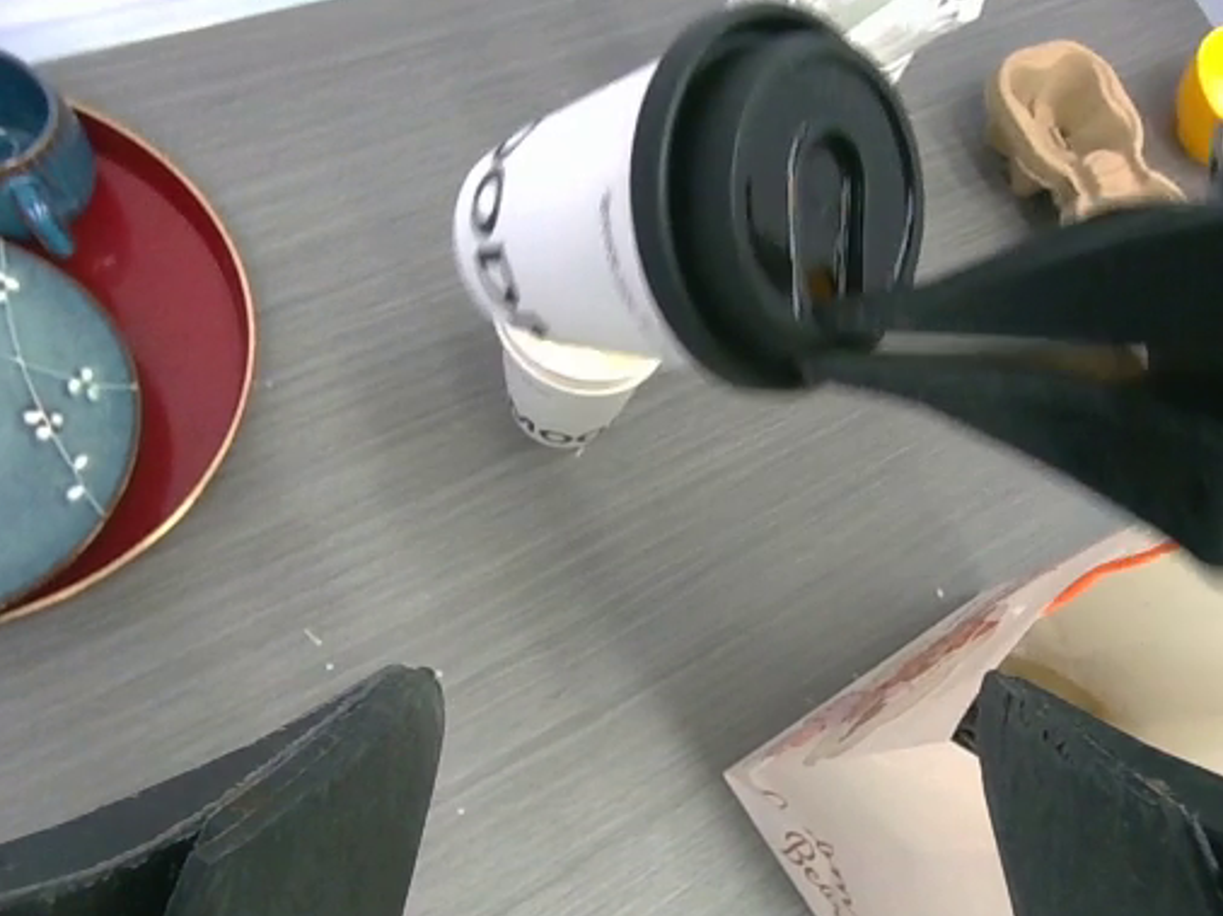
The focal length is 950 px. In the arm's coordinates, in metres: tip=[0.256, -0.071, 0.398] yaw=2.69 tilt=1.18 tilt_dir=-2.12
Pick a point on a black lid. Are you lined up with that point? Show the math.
Black lid: at (777, 158)
Spot straight below the gripper: (536, 802)
Gap right in the picture ~ 0.019 m
Gap up in the picture ~ 0.118 m
Picture right, in the arm's axes = (cos(yaw), sin(yaw)) = (cos(2.69), sin(2.69)) = (-0.900, 0.436)
Picture up, in the arm's axes = (-sin(yaw), cos(yaw)) = (-0.436, -0.900)
Move = gap right * picture right + gap up * picture up = 0.019 * (-0.900, 0.436) + 0.118 * (-0.436, -0.900) = (-0.069, -0.098) m
Target = tip + move = (0.256, -0.071) + (-0.069, -0.098) = (0.187, -0.169) m
Distance to move = sqrt((-0.069)**2 + (-0.098)**2) = 0.120 m
Lined up (within 0.02 m)? 0.120 >= 0.02, so no
